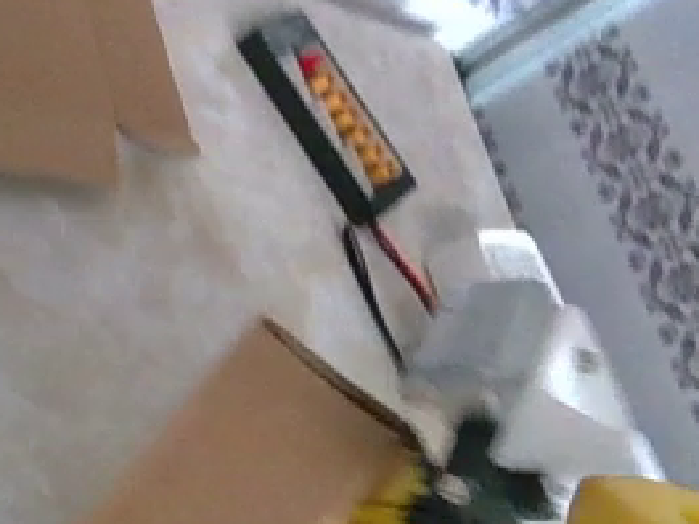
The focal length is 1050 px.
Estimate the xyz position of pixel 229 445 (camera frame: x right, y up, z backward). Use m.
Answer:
(-0.029, -0.044, -0.255)

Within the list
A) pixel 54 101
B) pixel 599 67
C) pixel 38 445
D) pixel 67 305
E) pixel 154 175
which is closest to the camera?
pixel 38 445

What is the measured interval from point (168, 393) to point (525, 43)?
1.772 feet

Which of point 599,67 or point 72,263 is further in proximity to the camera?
point 599,67

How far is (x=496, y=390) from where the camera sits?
0.782ft

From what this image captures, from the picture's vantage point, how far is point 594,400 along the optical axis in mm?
254

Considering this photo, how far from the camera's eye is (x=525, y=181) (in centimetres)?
92.7

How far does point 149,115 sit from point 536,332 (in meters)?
0.355

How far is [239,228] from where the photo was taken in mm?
583

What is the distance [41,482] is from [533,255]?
420 mm

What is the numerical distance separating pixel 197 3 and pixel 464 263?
0.777ft

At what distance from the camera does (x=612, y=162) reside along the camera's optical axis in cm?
88.2

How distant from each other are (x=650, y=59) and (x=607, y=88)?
0.130 ft

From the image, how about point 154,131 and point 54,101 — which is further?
point 154,131

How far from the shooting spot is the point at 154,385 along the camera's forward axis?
0.488 meters

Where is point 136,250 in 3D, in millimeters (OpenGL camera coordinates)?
(-106, 5, -515)

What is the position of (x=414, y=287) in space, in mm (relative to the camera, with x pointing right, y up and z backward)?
(38, -15, -677)

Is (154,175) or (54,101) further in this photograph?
(154,175)

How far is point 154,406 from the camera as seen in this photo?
0.483m

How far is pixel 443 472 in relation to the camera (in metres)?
0.244

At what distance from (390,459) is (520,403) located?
0.047 metres

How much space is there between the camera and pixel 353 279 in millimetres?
645

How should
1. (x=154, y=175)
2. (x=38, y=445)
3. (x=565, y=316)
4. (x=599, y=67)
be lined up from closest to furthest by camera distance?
(x=565, y=316) → (x=38, y=445) → (x=154, y=175) → (x=599, y=67)
